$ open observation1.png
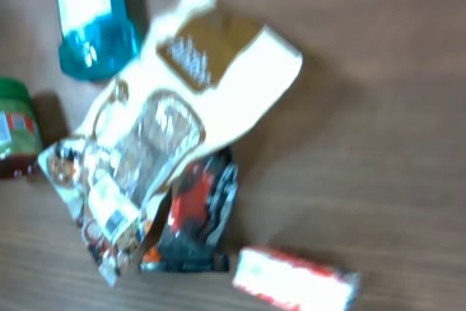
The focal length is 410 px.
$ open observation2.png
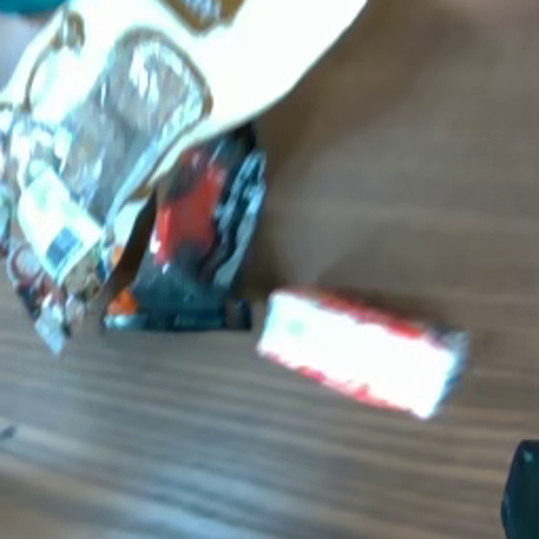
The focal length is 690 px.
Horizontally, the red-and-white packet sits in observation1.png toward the right.
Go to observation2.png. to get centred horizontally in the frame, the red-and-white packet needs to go left.
